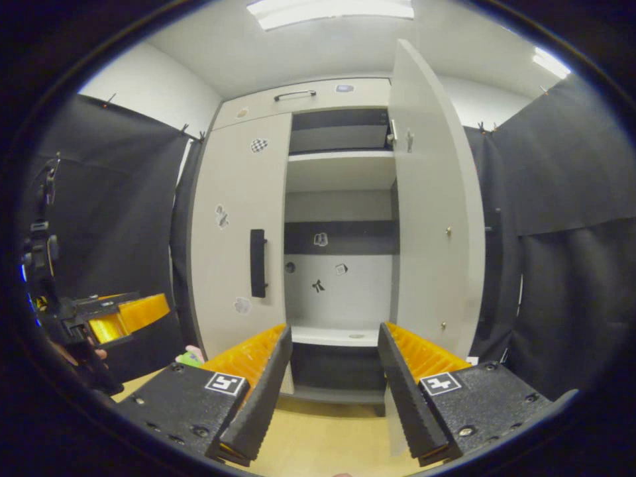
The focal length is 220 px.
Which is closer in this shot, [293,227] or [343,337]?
[343,337]

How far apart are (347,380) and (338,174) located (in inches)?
22.47

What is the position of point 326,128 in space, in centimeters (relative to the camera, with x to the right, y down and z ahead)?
(1.7, -30.6, 45.5)

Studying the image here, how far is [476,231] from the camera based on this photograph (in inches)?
4.26

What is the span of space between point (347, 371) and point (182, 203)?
1113mm

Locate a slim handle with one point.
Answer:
[295, 95]

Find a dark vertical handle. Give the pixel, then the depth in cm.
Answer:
[258,263], 32.0 cm

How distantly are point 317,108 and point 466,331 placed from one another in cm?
48.5

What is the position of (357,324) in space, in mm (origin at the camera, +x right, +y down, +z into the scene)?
(109, 276, 550)

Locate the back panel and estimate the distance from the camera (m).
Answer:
(338, 278), 0.577 m

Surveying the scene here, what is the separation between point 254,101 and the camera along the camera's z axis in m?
0.408

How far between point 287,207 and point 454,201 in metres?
0.533

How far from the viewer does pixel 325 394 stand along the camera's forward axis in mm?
360

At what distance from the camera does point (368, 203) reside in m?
0.573

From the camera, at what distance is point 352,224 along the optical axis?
22.81 inches

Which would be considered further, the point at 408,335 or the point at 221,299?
the point at 221,299

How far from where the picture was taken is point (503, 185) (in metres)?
0.655

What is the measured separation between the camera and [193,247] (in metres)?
0.368

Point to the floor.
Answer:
[324,437]

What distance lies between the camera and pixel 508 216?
639 mm

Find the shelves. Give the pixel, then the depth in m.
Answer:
(338, 162), 0.395 m

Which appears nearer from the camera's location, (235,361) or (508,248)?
(235,361)
